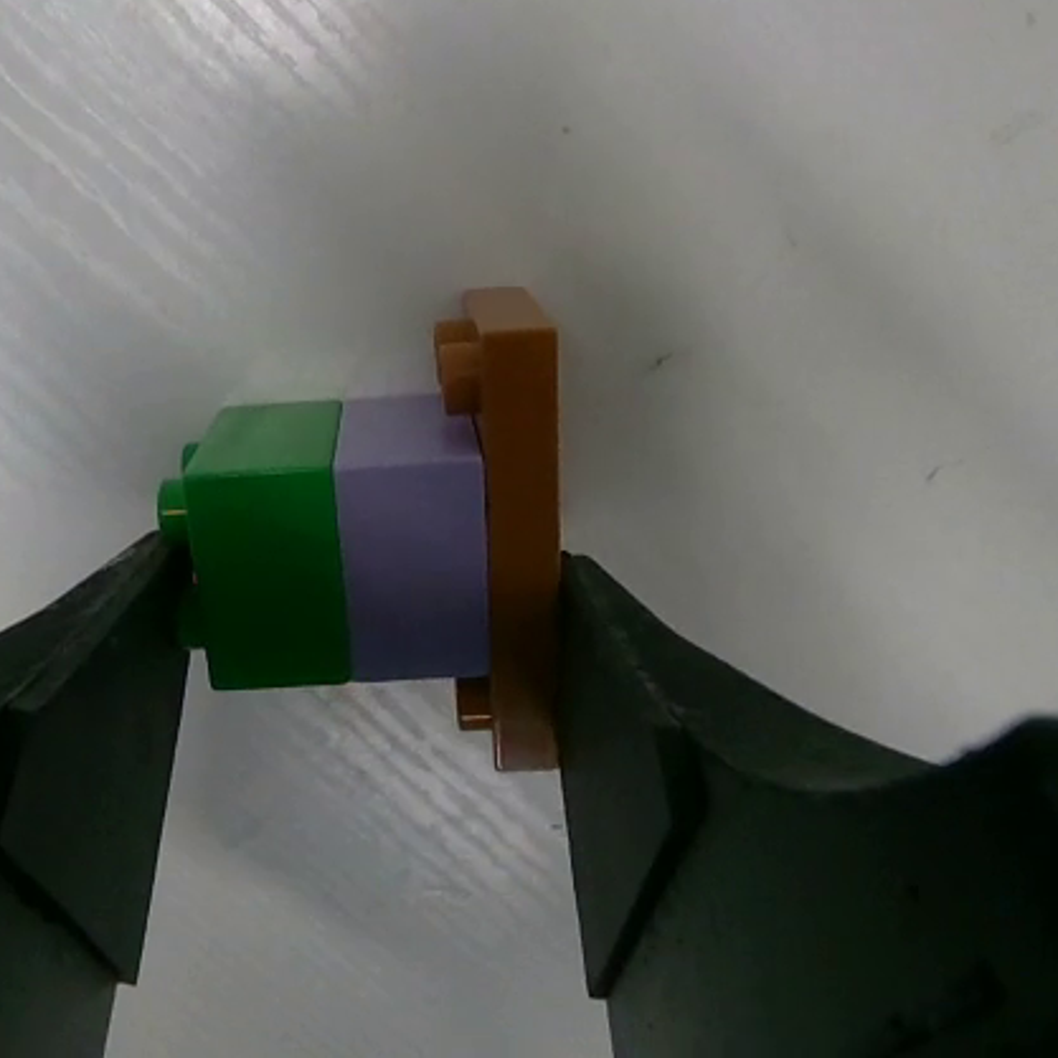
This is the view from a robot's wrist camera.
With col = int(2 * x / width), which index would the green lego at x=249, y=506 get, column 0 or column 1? column 0
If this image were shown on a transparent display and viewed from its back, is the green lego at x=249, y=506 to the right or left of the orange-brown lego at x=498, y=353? right
